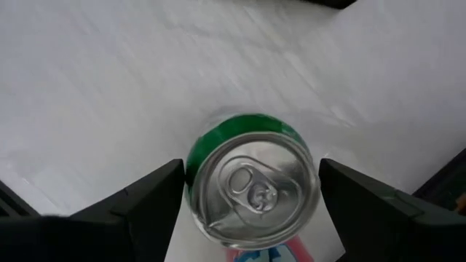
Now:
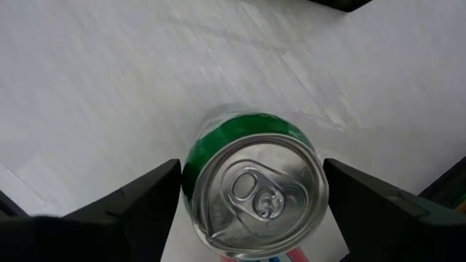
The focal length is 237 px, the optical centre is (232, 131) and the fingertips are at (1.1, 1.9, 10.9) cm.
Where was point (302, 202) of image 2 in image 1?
[295, 197]
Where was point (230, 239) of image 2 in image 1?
[226, 228]
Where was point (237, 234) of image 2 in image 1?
[233, 225]
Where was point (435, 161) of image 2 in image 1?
[436, 153]
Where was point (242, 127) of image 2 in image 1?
[238, 126]
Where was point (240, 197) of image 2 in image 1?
[236, 190]
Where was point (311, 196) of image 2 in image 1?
[303, 191]
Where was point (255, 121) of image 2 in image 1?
[250, 121]
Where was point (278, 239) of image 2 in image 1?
[273, 231]
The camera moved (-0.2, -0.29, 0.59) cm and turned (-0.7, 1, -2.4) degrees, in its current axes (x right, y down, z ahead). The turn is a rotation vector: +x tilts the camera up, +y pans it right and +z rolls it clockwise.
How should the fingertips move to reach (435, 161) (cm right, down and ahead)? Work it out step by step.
Match in image 1: (436, 153)
Lens distortion: small
With the camera's turn undone = (436, 153) rotated by (0.7, -1, 2.4) degrees = (428, 158)
Shift in x = 428 - 435 = -7 px, too small to triangulate
Estimated depth ~ 24.2 cm
Right of the camera ~ 21.0 cm
Down from the camera ~ 3.1 cm
From the fingertips = (right, down, depth) - fingertips = (21.0, 3.1, 24.2) - (1.1, 1.9, 10.9) = (19.9, 1.2, 13.3) cm
If I closed now, would that point be between the fingertips? no
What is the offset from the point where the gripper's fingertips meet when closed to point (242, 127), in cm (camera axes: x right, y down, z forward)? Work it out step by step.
Match in image 1: (238, 126)
Lens distortion: small
With the camera's turn undone = (238, 126) rotated by (0.7, -1, 2.4) degrees = (234, 123)
Shift in x = 234 - 242 = -8 px, too small to triangulate
Estimated depth ~ 10.1 cm
Right of the camera = (x - centre x) * depth / focal length = (242 - 232) * 10.1 / 237 = 0.4 cm
Down from the camera = (y - centre y) * depth / focal length = (127 - 131) * 10.1 / 237 = -0.2 cm
From the fingertips = (right, down, depth) - fingertips = (0.4, -0.2, 10.1) - (1.1, 1.9, 10.9) = (-0.7, -2.1, -0.8) cm
If I closed now, would that point be between the fingertips? no
